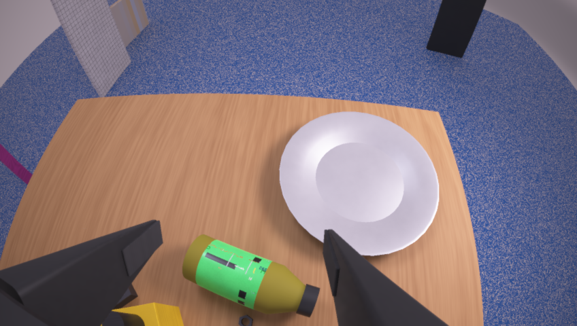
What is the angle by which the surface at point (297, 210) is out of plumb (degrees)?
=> 69
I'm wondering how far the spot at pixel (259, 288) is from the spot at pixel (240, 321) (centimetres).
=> 5.7
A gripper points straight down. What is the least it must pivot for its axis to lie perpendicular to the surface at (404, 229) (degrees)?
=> 22
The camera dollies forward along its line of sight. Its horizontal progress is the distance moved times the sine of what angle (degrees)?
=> 34
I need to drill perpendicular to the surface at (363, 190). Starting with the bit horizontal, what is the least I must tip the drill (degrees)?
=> 90
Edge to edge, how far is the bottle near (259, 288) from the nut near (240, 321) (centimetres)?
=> 1.3
